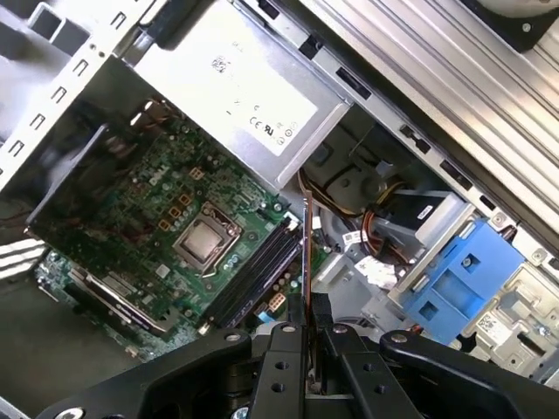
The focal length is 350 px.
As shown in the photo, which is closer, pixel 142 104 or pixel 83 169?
pixel 83 169

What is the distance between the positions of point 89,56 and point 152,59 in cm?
3.8

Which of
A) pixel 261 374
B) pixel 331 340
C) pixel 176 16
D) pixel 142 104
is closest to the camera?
pixel 261 374

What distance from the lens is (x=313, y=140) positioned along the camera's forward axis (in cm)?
23.6

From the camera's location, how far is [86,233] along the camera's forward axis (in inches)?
14.65

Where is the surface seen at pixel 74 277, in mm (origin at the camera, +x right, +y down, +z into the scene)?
(-223, 69, 371)

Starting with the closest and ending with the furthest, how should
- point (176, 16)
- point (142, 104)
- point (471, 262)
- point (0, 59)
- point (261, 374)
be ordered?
point (261, 374), point (176, 16), point (471, 262), point (142, 104), point (0, 59)

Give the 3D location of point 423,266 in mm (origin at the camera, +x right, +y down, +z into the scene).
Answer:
(98, 37, 236)

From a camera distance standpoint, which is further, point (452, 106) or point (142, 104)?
point (452, 106)

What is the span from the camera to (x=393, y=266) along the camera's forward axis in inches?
10.79

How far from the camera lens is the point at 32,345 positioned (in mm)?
320

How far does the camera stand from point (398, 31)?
37.9 cm

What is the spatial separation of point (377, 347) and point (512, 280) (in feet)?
0.62

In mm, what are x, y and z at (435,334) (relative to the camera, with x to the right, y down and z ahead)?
(107, 84, 236)

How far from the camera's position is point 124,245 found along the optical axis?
38.4 centimetres

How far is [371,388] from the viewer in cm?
8.1

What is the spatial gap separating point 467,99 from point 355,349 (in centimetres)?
37.8

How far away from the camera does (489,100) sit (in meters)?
0.39

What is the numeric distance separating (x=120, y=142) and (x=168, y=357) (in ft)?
0.73

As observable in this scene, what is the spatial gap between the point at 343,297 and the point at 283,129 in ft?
0.80

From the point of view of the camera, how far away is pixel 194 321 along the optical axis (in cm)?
39.2

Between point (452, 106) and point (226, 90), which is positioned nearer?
point (226, 90)

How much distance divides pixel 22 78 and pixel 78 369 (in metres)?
0.32
